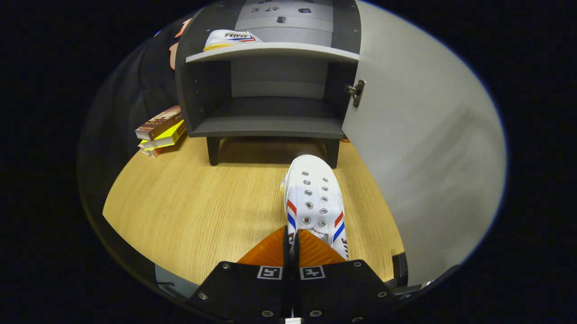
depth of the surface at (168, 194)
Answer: 26.9 cm
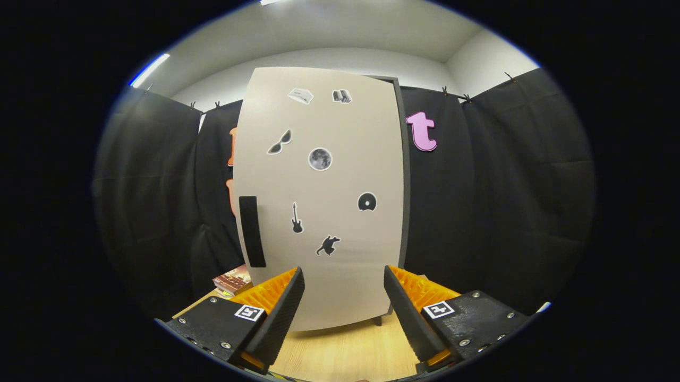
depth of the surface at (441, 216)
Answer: 91.7 cm
